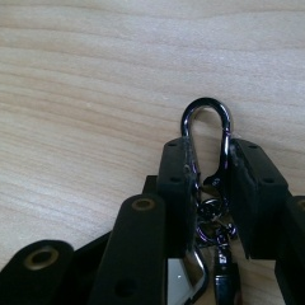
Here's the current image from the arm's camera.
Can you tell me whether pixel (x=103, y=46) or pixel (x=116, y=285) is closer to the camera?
pixel (x=116, y=285)
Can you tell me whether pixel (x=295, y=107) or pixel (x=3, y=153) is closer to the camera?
pixel (x=295, y=107)
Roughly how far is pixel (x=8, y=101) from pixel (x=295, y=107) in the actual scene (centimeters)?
12.2
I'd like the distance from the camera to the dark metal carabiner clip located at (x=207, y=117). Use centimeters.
11.1
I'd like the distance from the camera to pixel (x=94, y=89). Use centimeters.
12.1
